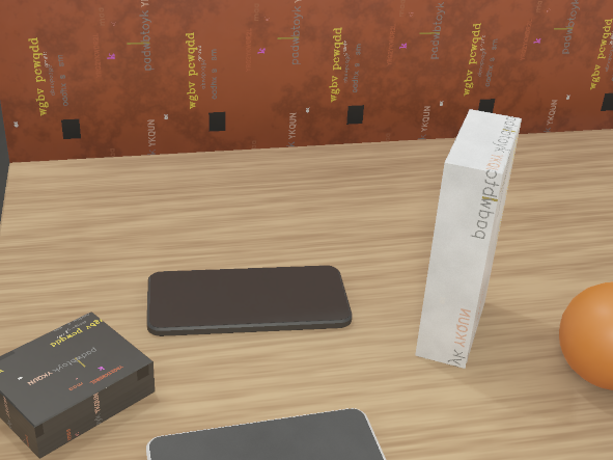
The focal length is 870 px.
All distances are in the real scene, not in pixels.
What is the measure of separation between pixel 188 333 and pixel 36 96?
0.399m

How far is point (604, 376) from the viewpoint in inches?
23.96

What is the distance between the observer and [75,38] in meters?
0.904

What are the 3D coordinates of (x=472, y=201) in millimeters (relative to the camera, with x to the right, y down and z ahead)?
(109, -18, 578)

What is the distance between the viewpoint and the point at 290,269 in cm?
73.1

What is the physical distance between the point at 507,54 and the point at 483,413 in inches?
21.22

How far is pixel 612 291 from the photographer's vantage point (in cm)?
61.9

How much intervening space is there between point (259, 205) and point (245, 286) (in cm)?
14.2

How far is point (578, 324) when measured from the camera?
615mm

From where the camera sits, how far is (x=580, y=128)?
110.0 centimetres

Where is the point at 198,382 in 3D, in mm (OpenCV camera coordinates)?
(-77, 109, 622)

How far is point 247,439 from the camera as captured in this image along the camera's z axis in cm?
56.7

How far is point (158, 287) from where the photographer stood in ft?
2.301

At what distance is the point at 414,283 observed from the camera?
0.737m

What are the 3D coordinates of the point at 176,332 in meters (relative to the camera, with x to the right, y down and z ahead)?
(-0.099, 0.078, 0.661)
